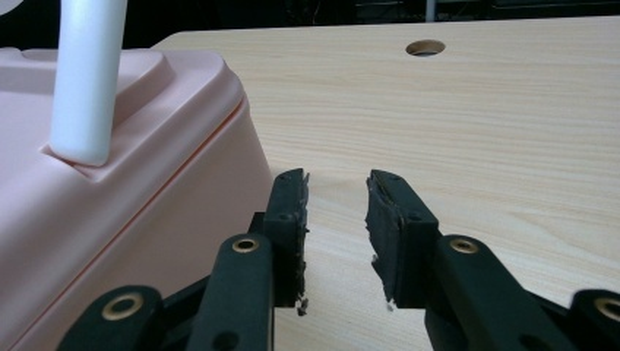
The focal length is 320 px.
In the real scene, the surface at (101, 230) and the surface at (180, 78) are separated by 0.07 metres, point to point.
Relative to the camera, the surface at (101, 230) sits at a depth of 0.09 metres.
The vector from the surface at (94, 63) to the surface at (440, 85) has a length of 0.34 metres.
